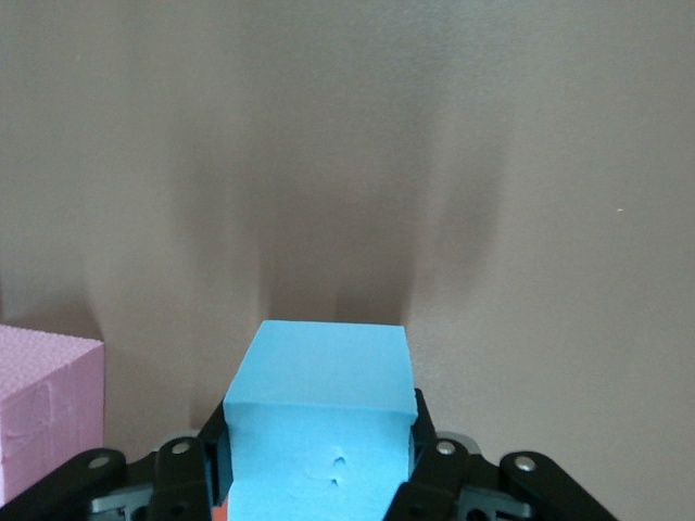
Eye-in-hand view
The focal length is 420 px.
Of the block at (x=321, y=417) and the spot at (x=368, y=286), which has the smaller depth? the block at (x=321, y=417)
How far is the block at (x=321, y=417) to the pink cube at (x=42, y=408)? approx. 0.132 metres
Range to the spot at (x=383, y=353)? approx. 0.159 metres
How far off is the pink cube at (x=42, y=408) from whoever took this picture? approx. 0.177 metres
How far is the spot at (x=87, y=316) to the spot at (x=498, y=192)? approx. 0.207 metres
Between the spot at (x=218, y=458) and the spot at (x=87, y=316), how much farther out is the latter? approx. 0.088 metres
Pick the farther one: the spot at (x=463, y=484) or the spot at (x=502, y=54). the spot at (x=502, y=54)
